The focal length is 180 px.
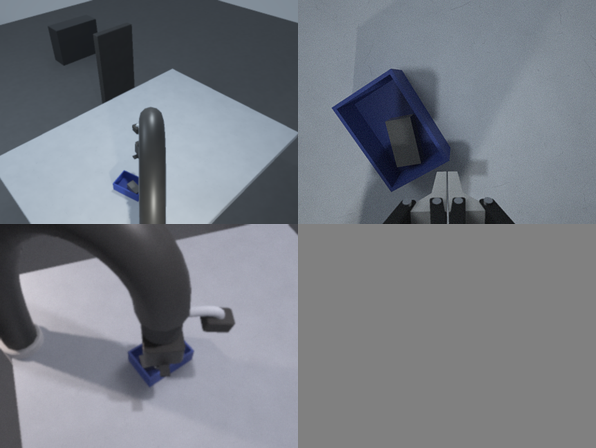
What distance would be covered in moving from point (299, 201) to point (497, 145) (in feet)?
0.946

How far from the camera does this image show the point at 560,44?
0.201 m

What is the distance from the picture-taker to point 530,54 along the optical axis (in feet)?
0.669

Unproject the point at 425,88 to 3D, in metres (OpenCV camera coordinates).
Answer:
(-0.026, -0.029, 0.217)

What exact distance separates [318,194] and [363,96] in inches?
6.39

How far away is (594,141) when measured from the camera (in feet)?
0.718

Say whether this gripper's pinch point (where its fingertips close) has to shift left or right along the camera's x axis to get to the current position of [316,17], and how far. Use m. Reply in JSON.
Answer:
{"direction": "left", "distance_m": 0.151}

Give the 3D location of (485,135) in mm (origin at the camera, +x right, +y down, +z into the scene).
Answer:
(48, 30, 225)

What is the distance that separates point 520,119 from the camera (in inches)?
8.60

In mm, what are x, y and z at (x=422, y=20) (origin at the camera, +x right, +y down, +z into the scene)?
(-28, -103, 203)

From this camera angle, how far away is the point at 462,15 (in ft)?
0.656

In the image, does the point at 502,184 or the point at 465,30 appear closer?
the point at 465,30

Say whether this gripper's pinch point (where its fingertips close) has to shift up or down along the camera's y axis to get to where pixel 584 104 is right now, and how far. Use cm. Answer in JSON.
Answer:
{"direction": "up", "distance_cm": 5.7}

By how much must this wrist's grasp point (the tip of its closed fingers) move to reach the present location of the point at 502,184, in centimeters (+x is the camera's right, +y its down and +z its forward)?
(7.2, 4.6, 11.1)

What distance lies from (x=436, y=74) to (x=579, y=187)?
0.231 metres

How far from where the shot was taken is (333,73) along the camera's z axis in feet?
0.721

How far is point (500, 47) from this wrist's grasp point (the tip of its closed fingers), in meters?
0.157

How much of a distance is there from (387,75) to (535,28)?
6.59 inches

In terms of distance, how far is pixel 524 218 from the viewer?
0.244 meters

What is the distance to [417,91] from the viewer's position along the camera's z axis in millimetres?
219

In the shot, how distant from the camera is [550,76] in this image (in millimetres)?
207

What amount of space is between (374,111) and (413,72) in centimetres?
6.8

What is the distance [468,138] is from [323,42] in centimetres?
20.9
